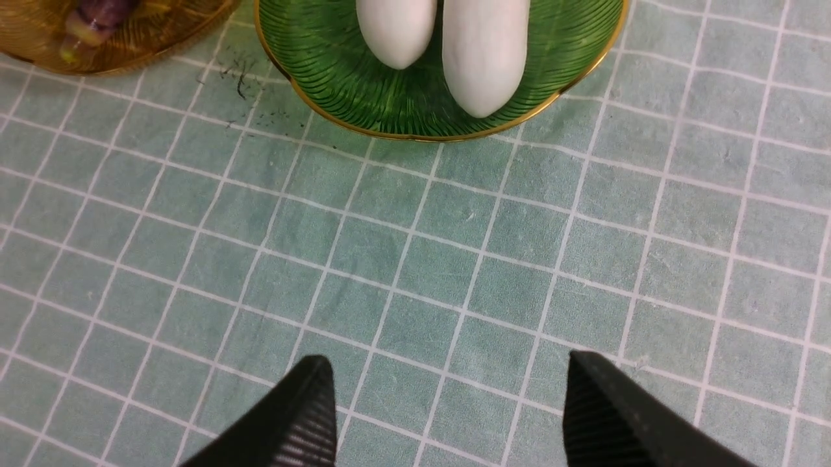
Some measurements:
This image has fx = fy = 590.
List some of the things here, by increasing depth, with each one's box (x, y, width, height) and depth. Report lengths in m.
- white eggplant: [442, 0, 88, 118]; 0.367 m
- green glass bowl: [254, 0, 375, 141]; 0.436 m
- amber glass bowl: [0, 0, 240, 75]; 0.468 m

